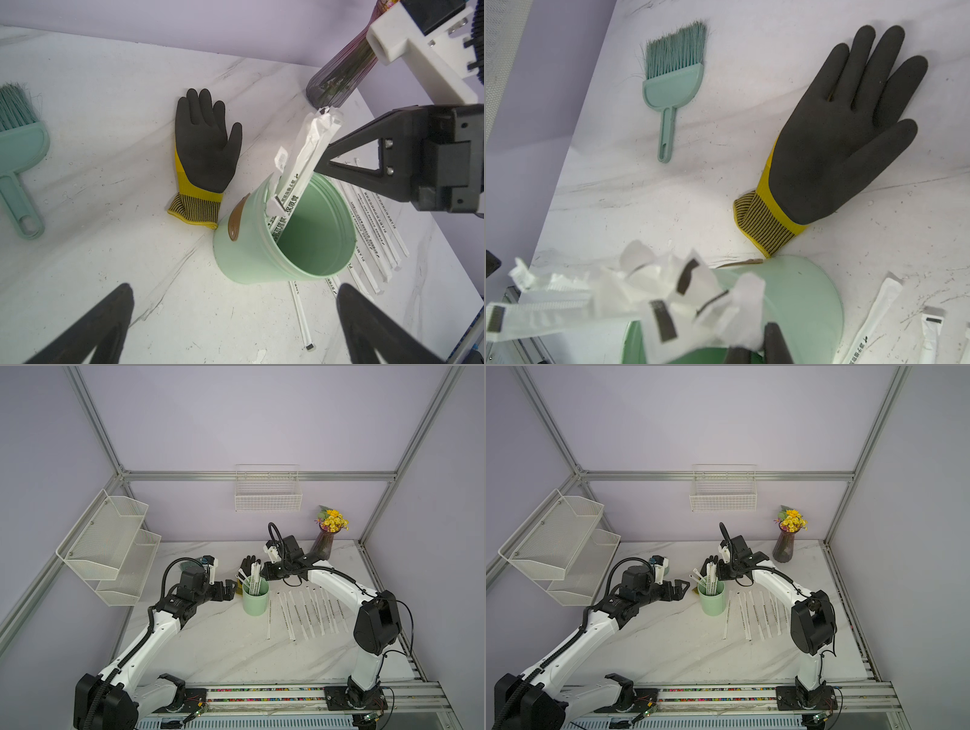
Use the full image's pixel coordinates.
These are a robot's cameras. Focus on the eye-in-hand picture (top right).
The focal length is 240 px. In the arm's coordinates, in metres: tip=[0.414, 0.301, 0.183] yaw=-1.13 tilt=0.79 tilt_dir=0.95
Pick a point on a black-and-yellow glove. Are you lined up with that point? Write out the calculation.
Black-and-yellow glove: pixel (843, 139)
Spot straight below the gripper: (826, 290)
Offset right in the picture ≈ 0.025 m
Offset up in the picture ≈ 0.131 m
Picture right, in the arm's axes = (cos(yaw), sin(yaw)) = (cos(-1.13), sin(-1.13)) = (0.427, -0.904)
Picture up, in the arm's axes = (-sin(yaw), cos(yaw)) = (0.904, 0.427)
Move = offset right * picture right + offset up * picture up = 0.025 * (0.427, -0.904) + 0.131 * (0.904, 0.427) = (0.129, 0.033) m
Goal = tip + move = (0.414, 0.301) + (0.129, 0.033) = (0.543, 0.334) m
Distance to move = sqrt(0.129^2 + 0.033^2) = 0.133 m
Lined up (within 0.02 m)? 0.133 >= 0.02, so no
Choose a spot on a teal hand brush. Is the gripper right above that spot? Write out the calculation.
Teal hand brush: pixel (673, 76)
Spot straight below the gripper: (826, 290)
Offset right in the picture ≈ -0.211 m
Offset up in the picture ≈ 0.277 m
Picture right, in the arm's axes = (cos(yaw), sin(yaw)) = (cos(-1.13), sin(-1.13)) = (0.427, -0.904)
Picture up, in the arm's axes = (-sin(yaw), cos(yaw)) = (0.904, 0.427)
Move = offset right * picture right + offset up * picture up = -0.211 * (0.427, -0.904) + 0.277 * (0.904, 0.427) = (0.160, 0.309) m
Goal = tip + move = (0.414, 0.301) + (0.160, 0.309) = (0.574, 0.610) m
Distance to move = sqrt(0.160^2 + 0.309^2) = 0.348 m
Lined up (within 0.02 m)? 0.348 >= 0.02, so no
